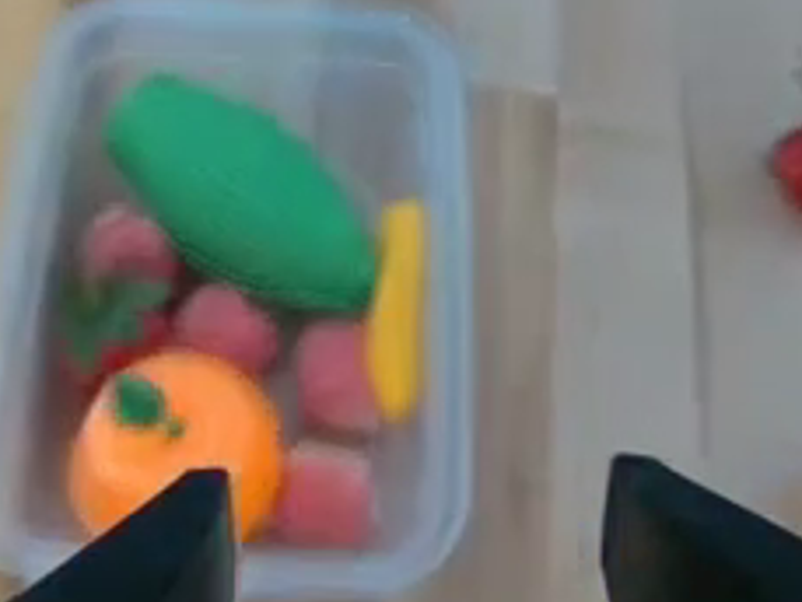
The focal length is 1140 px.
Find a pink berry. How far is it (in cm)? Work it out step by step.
Position in the image: (341, 407)
Edges: (323, 325), (345, 431)
Span in pixels = √((345 - 323)² + (431 - 325)²) = 108 px
True span ≈ 3.0 cm
Distance = focal length · true span / span in pixels = 1140 · 3.0 / 108 = 31.7 cm
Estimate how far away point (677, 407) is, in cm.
33.5
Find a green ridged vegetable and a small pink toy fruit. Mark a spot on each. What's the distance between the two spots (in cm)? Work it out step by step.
Green ridged vegetable: pixel (239, 187), depth ≈ 31.7 cm
Small pink toy fruit: pixel (222, 323), depth ≈ 31.8 cm
Gap in the image plane ≈ 3.8 cm
Depth gap = 31.8 - 31.7 = 0.1 cm
Total distance = √(gap in the image plane² + depth gap²) = √(3.8² + 0.1²) = 3.8 cm
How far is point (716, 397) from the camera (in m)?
0.337
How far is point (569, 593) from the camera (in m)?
0.309
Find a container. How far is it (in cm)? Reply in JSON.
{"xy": [348, 71], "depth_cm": 34.3}
